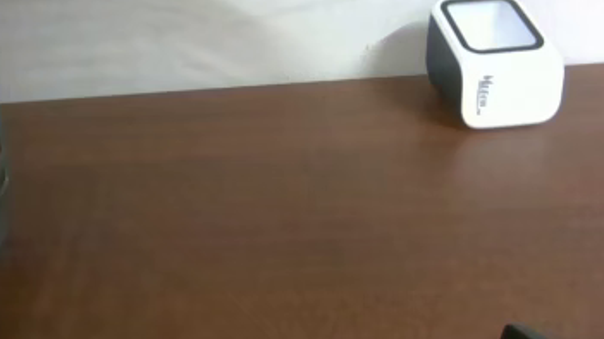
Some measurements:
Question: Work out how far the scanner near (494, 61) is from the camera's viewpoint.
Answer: 20.0in

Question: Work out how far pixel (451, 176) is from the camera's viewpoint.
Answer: 18.4in

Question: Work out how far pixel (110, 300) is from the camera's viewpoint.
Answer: 13.4in

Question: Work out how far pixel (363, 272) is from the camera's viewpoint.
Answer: 14.5in

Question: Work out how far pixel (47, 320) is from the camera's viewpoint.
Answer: 12.7in

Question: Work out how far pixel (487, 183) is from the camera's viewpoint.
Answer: 18.0in

